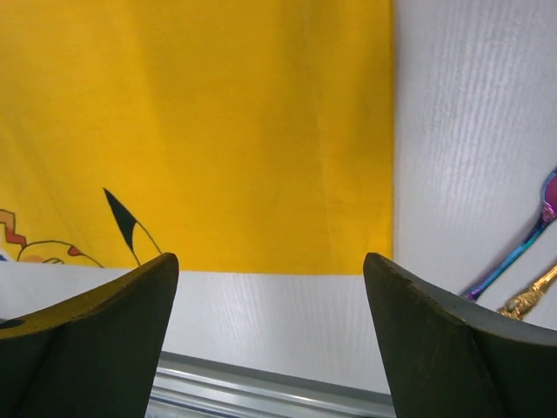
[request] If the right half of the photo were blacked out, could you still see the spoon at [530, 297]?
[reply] no
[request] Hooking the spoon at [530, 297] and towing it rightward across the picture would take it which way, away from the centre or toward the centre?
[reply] away from the centre
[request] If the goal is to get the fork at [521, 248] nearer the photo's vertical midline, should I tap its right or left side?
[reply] right
